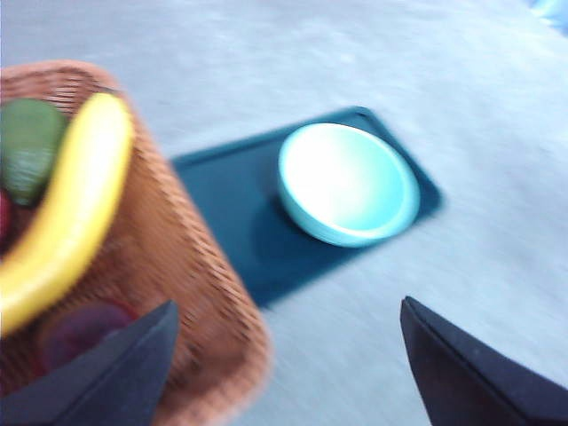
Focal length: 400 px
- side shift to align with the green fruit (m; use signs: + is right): -0.180
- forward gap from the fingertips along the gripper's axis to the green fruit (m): 0.180
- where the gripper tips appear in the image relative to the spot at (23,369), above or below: above
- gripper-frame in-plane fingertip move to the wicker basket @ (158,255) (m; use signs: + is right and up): -0.098, -0.062
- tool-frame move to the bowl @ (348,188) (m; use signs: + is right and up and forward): 0.057, -0.047, 0.284
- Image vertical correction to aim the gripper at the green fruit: up
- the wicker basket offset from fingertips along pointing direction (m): 0.162
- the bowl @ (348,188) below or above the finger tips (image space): above
